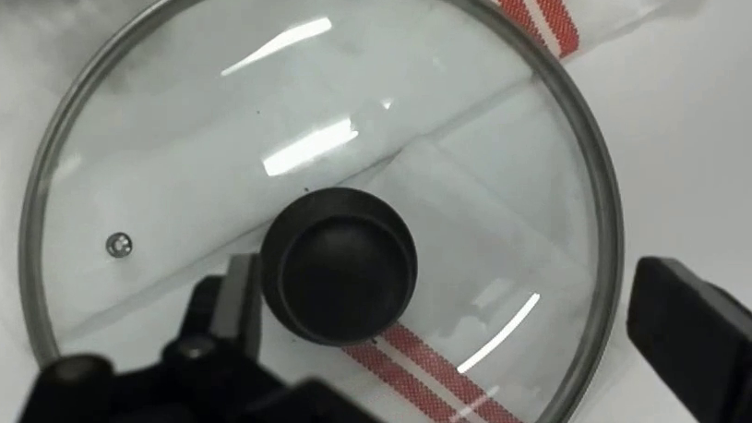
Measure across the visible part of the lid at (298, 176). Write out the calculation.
Physical span ≈ 25.3 cm
Opposite edges: (49, 128), (621, 240)
Apparent span = √((621 − 49)² + (240 − 128)²) = 583 px
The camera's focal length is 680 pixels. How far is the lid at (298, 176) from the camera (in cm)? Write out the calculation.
Distance from the camera = focal length × physical span / apparent span = 680 × 25.3 / 583 = 29.5 cm
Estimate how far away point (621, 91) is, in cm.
30.7
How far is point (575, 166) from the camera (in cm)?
30.6
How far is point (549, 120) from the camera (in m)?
0.303
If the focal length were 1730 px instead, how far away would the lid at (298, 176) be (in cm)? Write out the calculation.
Distance from the camera = focal length × physical span / apparent span = 1730 × 25.3 / 583 = 75.1 cm
